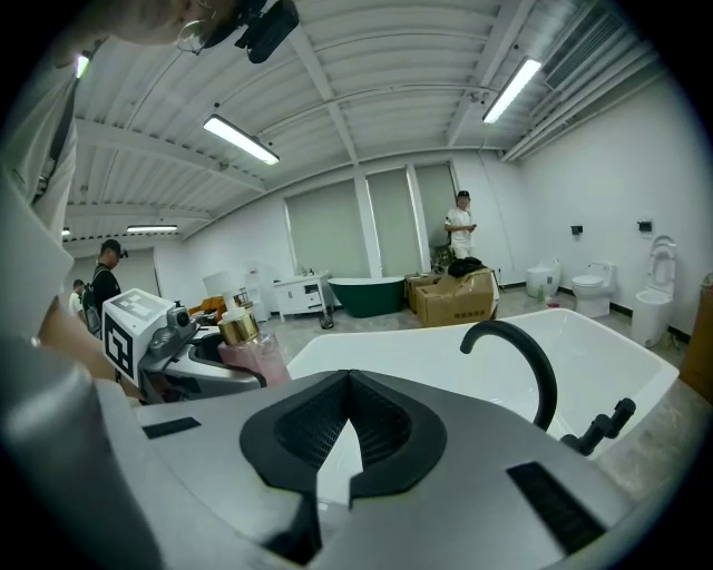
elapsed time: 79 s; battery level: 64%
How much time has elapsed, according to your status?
The elapsed time is 79 s.
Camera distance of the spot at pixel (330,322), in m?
approx. 2.46 meters
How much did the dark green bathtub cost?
I can't tell what the dark green bathtub cost from this photo.
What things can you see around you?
Bathtubs, a black tap, toilets, cardboard boxes, a pink bottle, people and ceiling lights.
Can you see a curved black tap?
Yes, there is a curved black tap beside the white bathtub.
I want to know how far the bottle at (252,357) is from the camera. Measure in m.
approx. 0.12 meters
